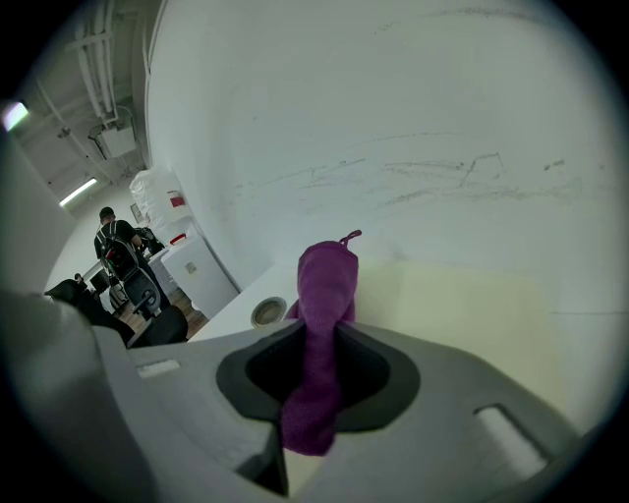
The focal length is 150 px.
Q: I need the depth offset of the spot at pixel [301, 176] relative to the spot at pixel [356, 147], please.
A: In this image, the spot at pixel [301, 176] is behind the spot at pixel [356, 147] by roughly 5.7 cm.
Q: What depth does the camera see the cloth at?
A: The depth at the cloth is 10.5 cm.
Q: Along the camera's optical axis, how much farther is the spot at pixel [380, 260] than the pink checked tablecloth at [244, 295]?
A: I don't see any pink checked tablecloth in this image.
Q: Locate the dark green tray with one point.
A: I can't find the dark green tray in this picture.
